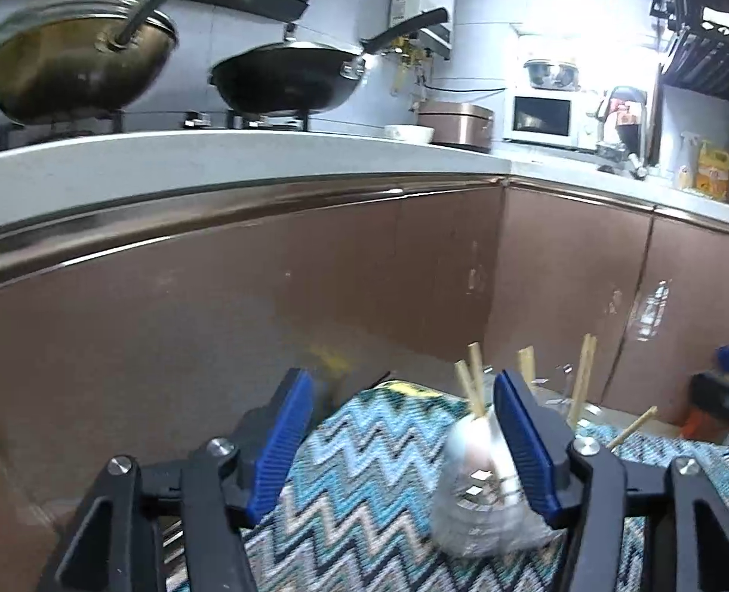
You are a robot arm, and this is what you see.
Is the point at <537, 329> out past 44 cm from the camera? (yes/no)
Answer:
Yes
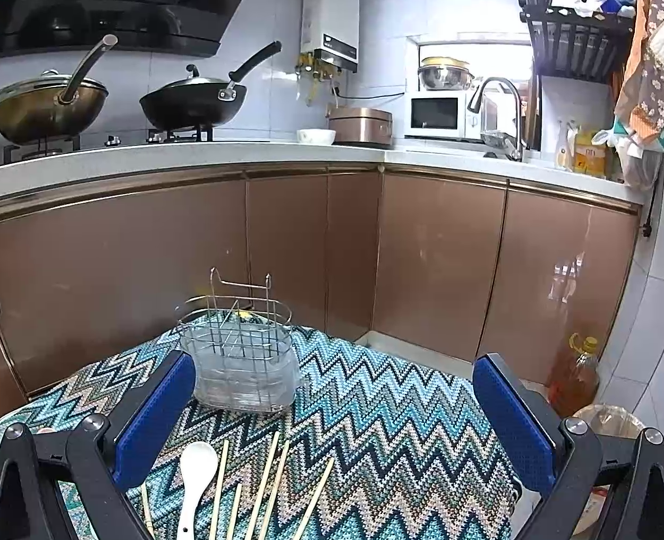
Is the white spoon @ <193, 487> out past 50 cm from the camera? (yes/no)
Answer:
No
